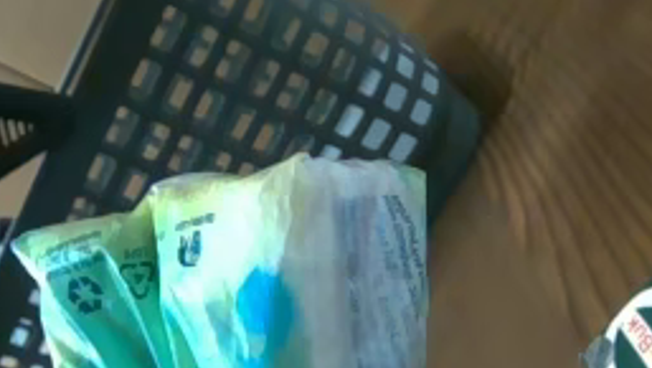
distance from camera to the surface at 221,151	562 mm
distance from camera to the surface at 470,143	610 mm
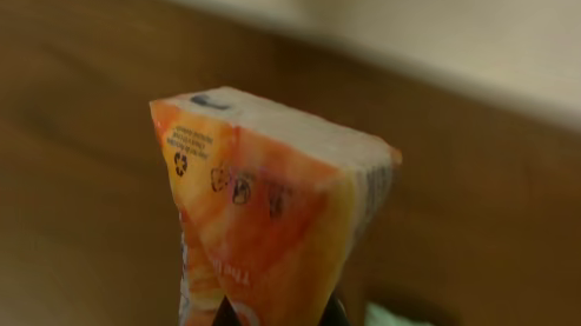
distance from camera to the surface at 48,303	198 mm
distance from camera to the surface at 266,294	69 mm
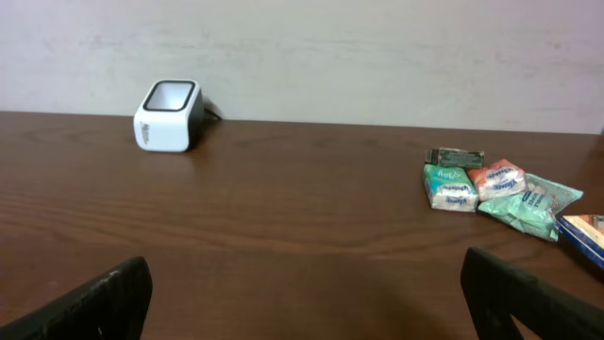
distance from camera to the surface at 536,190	368 mm
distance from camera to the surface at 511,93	568 mm
